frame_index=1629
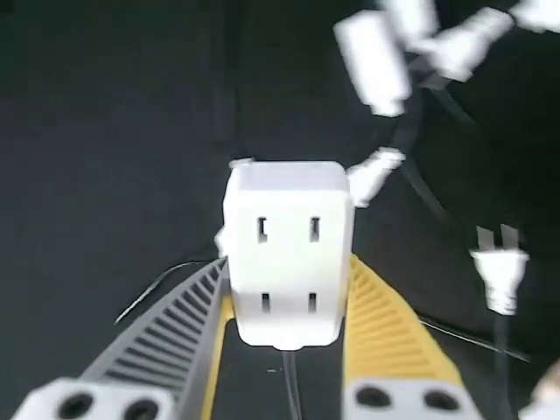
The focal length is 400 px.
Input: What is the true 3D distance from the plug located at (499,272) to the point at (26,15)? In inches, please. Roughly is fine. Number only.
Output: 16
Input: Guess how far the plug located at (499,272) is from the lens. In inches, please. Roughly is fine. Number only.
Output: 10
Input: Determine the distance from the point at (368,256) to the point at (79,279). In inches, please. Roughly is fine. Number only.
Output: 10
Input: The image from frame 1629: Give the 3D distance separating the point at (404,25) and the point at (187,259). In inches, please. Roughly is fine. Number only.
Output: 9
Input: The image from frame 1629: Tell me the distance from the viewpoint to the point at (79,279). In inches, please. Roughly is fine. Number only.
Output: 14
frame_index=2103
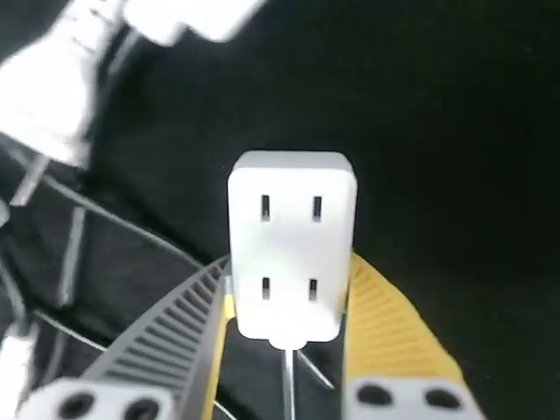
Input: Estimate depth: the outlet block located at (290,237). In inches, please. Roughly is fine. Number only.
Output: 4
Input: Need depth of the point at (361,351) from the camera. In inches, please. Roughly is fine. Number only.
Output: 3
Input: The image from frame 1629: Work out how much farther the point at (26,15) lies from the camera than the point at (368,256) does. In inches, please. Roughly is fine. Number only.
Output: 2
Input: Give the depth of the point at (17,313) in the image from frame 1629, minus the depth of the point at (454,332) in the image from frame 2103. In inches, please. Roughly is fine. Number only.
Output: 10
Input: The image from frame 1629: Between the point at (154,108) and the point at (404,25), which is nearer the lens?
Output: point at (404,25)
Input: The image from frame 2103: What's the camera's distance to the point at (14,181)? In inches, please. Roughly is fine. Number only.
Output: 5
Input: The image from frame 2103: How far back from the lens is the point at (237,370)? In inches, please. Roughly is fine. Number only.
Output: 6
